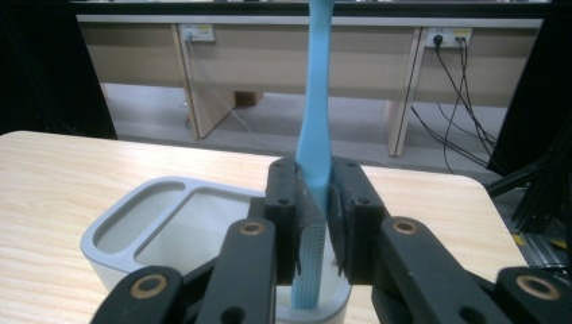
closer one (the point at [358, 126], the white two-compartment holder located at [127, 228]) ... the white two-compartment holder located at [127, 228]
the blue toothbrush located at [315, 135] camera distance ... 0.1 metres
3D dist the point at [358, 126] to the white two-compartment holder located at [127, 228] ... 1.9 metres
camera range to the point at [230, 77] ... 1.6 metres
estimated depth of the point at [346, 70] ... 1.4 metres
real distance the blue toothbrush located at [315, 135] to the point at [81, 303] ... 0.3 metres
